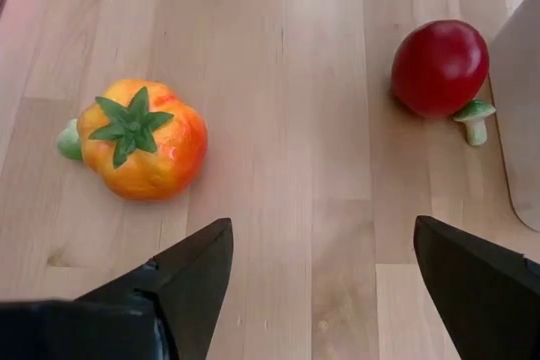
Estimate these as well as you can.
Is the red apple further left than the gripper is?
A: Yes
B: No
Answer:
B
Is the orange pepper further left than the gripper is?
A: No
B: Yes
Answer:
B
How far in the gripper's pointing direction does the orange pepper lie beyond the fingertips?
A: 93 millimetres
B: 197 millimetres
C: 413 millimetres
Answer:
A
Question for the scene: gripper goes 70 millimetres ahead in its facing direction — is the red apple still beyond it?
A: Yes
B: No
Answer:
A
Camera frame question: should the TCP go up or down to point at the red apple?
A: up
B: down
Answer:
A
